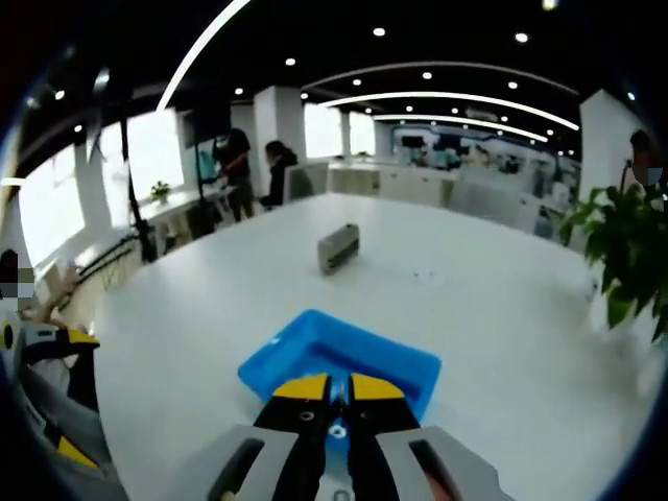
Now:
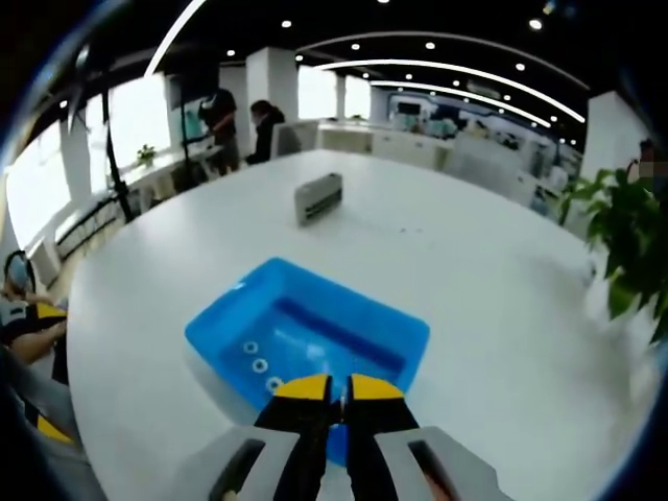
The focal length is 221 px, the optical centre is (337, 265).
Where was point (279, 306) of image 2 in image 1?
[314, 349]
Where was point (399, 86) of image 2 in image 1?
[401, 118]
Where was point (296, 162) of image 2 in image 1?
[311, 208]
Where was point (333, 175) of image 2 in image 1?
[350, 226]
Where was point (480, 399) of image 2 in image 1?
[488, 416]
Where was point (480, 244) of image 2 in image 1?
[486, 280]
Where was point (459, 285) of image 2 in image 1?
[467, 321]
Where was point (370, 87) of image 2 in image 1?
[373, 122]
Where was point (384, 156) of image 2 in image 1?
[393, 195]
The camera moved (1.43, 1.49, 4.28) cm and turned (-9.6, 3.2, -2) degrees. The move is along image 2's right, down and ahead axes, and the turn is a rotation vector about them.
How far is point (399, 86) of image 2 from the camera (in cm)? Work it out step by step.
Same point in image 1: (401, 118)
Lens distortion: too large to triangulate
Depth by eye ≈ 398.8 cm
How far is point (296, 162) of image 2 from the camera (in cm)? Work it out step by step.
Same point in image 1: (311, 208)
Lens distortion: too large to triangulate
Depth by eye ≈ 79.2 cm
